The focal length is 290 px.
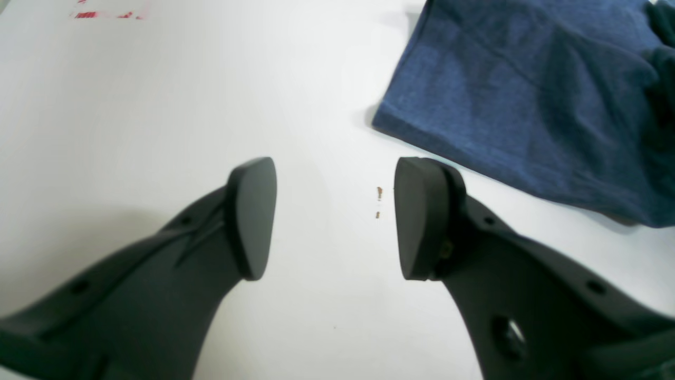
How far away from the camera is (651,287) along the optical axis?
177 millimetres

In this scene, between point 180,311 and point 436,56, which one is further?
point 436,56

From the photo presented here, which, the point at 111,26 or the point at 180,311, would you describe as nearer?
the point at 180,311

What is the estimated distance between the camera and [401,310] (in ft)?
0.569

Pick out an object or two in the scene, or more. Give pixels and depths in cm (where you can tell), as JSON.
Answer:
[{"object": "t-shirt", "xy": [527, 95], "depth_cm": 22.7}, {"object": "red marking", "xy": [86, 15]}, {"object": "table", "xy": [132, 105], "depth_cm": 23.6}]

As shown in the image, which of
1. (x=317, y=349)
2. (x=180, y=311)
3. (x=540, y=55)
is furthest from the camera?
(x=540, y=55)

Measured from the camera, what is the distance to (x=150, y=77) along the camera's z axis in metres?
0.245

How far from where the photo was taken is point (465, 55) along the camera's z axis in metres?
0.243

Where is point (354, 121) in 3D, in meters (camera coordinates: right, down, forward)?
(0.009, -0.057, 0.227)

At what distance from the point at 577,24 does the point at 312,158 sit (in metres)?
0.265

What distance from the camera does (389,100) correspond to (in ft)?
0.744

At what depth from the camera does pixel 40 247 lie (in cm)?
19.5

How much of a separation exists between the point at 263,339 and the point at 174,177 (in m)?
0.132

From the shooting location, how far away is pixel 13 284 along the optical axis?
7.31 inches

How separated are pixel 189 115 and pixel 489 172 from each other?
0.779ft

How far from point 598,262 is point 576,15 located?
22.7cm

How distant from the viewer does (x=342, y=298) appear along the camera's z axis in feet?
0.581

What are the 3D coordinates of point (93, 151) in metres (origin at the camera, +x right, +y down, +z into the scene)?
(-0.196, -0.032, 0.222)
